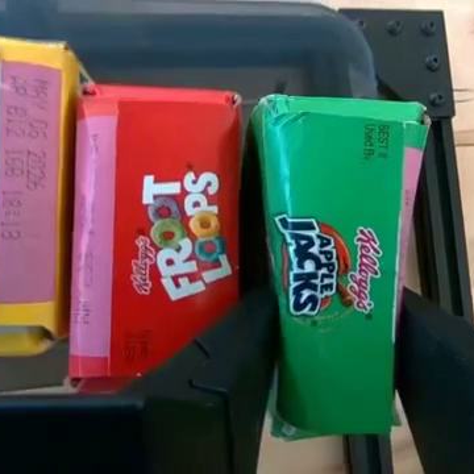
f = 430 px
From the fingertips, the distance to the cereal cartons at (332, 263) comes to 3 centimeters.
